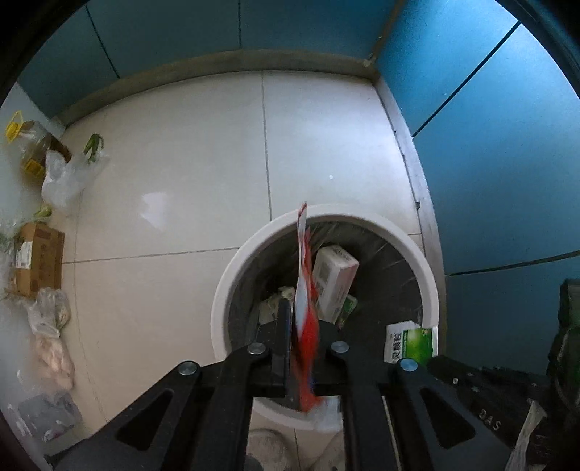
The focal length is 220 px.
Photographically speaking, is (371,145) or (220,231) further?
(371,145)

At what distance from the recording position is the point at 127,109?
481mm

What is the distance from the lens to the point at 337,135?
519 millimetres

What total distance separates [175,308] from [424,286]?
1.449ft

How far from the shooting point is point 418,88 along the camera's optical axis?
0.35m

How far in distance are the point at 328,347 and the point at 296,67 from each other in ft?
2.49

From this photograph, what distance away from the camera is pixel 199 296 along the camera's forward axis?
41.3 cm

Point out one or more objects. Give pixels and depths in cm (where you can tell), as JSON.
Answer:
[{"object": "pale tiled floor", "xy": [174, 174], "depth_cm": 45.8}, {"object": "oil bottle", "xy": [30, 144]}, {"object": "round white trash bin", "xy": [232, 275], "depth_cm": 19.9}, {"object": "cardboard box", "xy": [37, 259]}]

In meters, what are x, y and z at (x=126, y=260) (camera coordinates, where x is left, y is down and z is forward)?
(0.371, 0.040, 0.404)

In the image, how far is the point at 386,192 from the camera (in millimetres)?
499

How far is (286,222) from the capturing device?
0.21 meters

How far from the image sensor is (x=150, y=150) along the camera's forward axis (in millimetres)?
463

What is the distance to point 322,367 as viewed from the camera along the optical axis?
70 millimetres

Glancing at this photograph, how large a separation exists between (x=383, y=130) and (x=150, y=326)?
78.4 cm

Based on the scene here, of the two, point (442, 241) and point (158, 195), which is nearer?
point (442, 241)

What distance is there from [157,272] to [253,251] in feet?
1.07

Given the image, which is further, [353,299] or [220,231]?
[220,231]

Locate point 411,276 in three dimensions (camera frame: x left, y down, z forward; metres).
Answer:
(-0.147, 0.040, 0.231)
